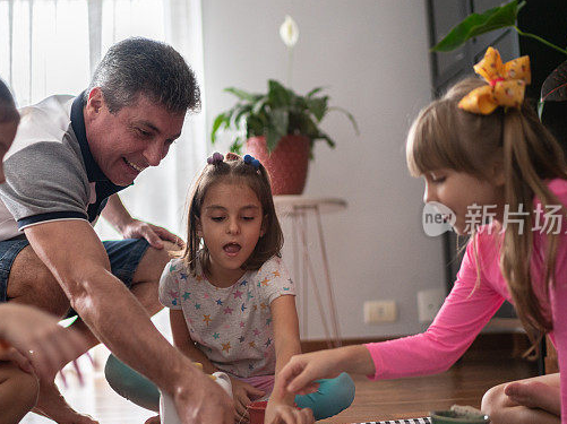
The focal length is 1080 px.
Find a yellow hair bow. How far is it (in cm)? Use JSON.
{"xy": [498, 84], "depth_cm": 160.4}
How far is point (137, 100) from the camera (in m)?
2.04
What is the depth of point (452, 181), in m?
1.63
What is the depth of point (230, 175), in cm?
213.1
